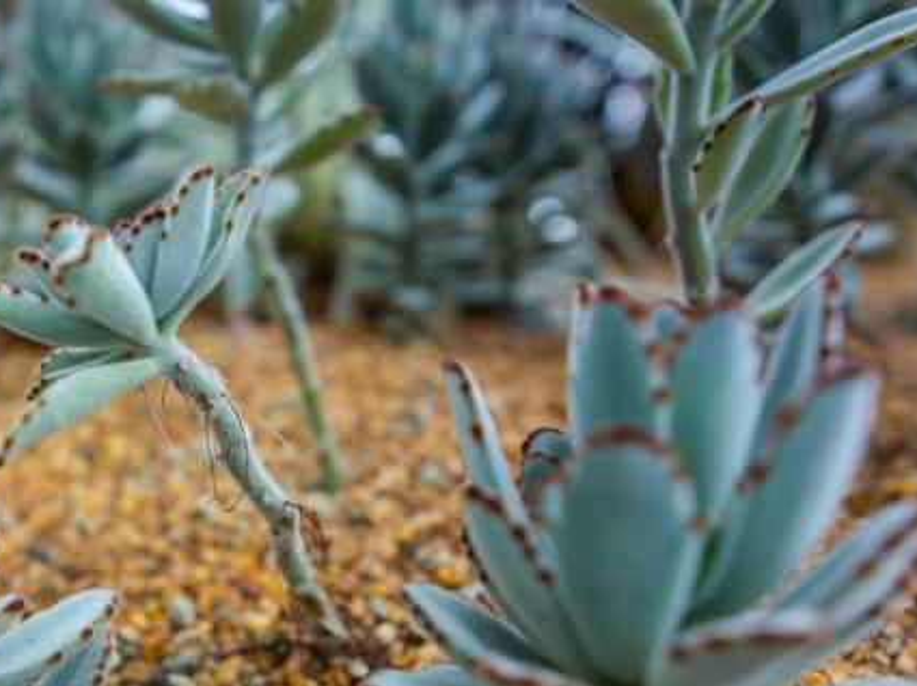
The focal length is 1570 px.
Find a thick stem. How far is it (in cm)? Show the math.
Location: (253, 479)
Edge pixels: (178, 344), (339, 635)
Apparent span = sqrt((339 - 178)^2 + (635 - 344)^2) = 333 px
Real span: about 8.8 cm
Depth = focal length * real span / apparent span = 1570 * 8.8 / 333 = 41.5 cm
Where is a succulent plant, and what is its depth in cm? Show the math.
Location: (139, 335)
Edge pixels: (74, 218), (333, 628)
Apparent span = sqrt((333 - 74)^2 + (628 - 218)^2) = 485 px
Real span: about 12.1 cm
Depth = focal length * real span / apparent span = 1570 * 12.1 / 485 = 39.2 cm
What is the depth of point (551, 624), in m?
0.337
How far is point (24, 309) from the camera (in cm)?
38.6
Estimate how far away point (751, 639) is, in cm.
29.7
